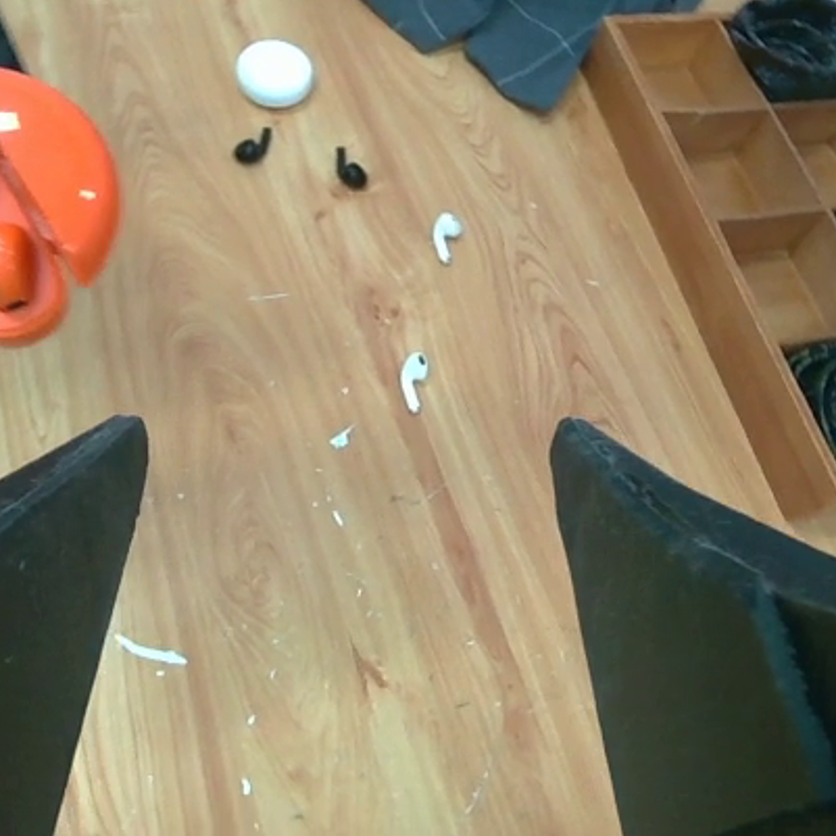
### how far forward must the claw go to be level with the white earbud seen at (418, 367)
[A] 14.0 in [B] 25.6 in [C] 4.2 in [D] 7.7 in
[D] 7.7 in

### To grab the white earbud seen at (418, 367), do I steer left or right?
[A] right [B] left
[A] right

